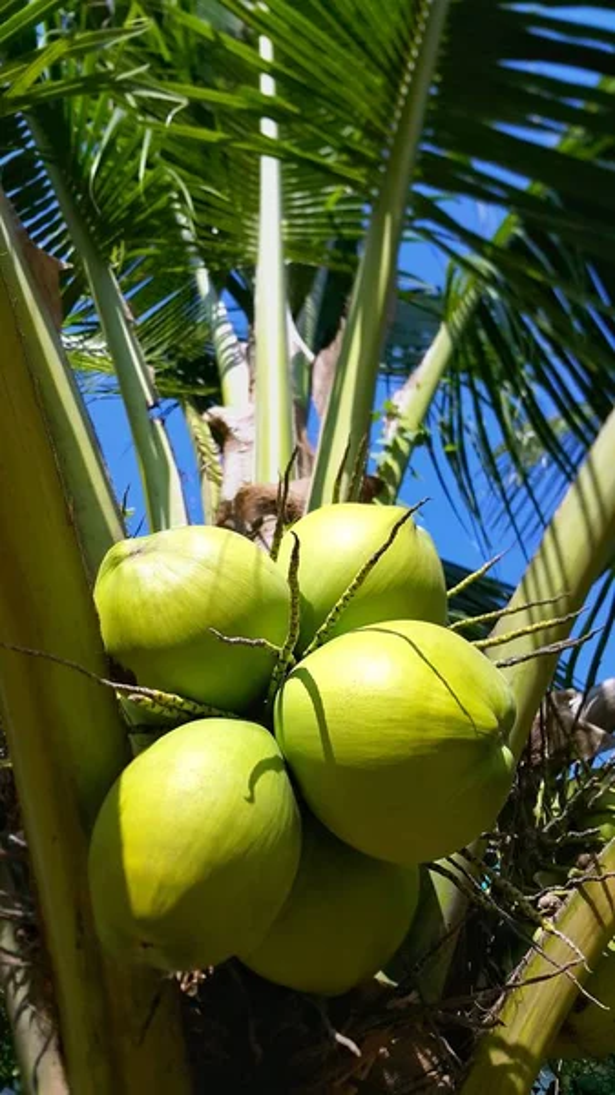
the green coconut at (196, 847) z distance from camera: 1.5 m
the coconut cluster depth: 1.6 m
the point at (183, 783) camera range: 1.5 m
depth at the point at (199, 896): 1.5 m
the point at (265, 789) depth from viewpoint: 1.5 m
